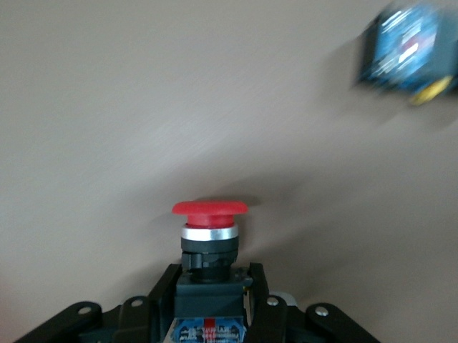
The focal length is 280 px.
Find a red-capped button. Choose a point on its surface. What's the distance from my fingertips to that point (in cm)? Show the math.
Where the fingertips would meet: pixel (213, 279), depth ≈ 16.4 cm
Red-capped button: pixel (205, 214), depth ≈ 13.3 cm
Ahead = object depth - fingertip depth = 13.3 - 16.4 = -3.1 cm
Right of the fingertips ≈ -0.2 cm
Down from the fingertips ≈ -4.3 cm
Distance = √(ahead² + right² + down²) = √((-3.1)² + (-0.2)² + (-4.3)²) = 5.3 cm
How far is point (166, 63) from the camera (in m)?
0.158
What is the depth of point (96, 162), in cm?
16.1
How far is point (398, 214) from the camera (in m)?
0.165
